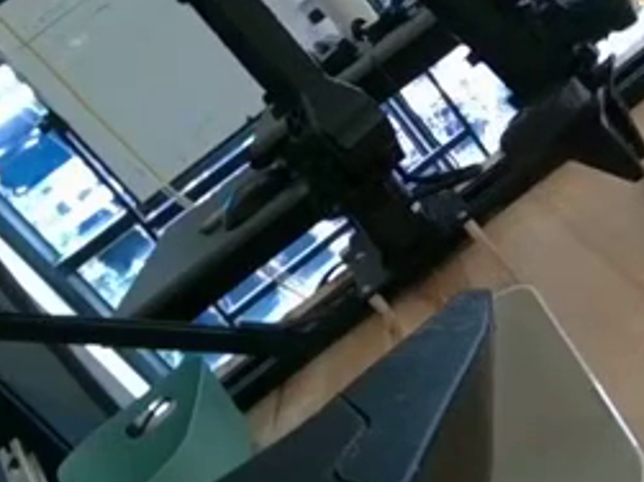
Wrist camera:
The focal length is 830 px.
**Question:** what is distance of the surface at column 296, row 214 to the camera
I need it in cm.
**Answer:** 84.7 cm

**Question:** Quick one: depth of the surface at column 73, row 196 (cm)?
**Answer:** 388.1 cm

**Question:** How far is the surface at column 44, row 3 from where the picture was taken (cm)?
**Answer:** 355.5 cm

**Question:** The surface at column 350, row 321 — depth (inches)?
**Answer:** 30.9 in

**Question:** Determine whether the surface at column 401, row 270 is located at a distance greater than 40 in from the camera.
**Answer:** Nope

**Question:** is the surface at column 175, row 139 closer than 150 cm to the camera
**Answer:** Nope

